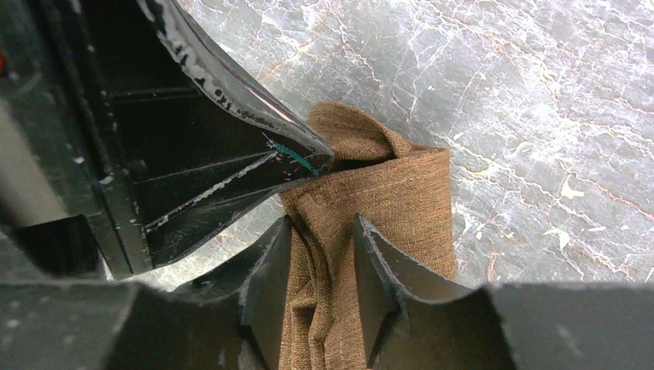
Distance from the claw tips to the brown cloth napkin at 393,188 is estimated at 3.6 centimetres.
